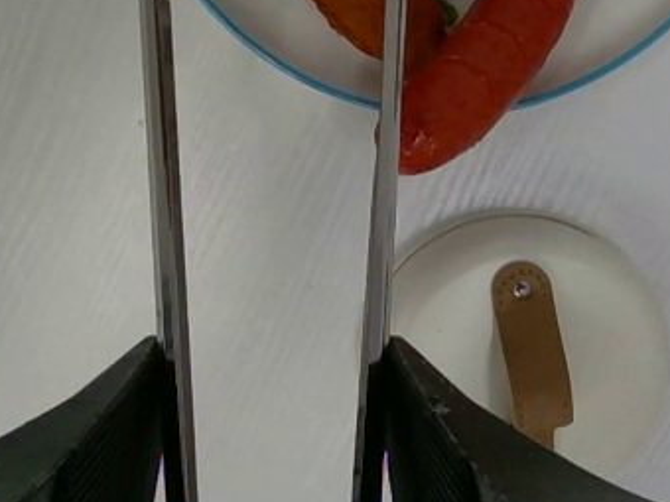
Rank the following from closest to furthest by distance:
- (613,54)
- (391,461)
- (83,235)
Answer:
(391,461) → (613,54) → (83,235)

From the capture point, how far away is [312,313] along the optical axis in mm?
285

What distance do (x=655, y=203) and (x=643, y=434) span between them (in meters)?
0.081

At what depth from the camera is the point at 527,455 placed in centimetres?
9.5

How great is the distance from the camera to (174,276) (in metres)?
0.280

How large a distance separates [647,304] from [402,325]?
0.084 m

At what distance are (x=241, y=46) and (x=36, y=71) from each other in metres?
0.072

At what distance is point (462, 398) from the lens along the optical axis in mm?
117

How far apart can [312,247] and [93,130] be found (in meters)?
0.088

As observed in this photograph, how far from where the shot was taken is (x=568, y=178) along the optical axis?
277 mm

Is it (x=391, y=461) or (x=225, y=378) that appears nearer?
(x=391, y=461)

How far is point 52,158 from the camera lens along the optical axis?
26.9cm

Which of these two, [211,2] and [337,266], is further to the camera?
[337,266]

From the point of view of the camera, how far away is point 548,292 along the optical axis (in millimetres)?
259

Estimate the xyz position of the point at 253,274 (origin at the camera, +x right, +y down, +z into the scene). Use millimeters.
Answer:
(-30, 9, 281)

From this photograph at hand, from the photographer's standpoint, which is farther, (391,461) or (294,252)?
(294,252)

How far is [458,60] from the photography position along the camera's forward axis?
0.226 meters

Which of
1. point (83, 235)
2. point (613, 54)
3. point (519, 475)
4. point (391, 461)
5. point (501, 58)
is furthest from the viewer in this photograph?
point (83, 235)

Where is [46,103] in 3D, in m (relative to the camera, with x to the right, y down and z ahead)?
(-0.102, -0.052, 0.265)

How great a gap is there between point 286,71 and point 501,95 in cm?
6.8

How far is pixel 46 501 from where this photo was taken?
2.94 inches

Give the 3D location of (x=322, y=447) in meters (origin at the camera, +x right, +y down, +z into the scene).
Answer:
(-0.005, 0.076, 0.297)

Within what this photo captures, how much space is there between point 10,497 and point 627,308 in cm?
23.2
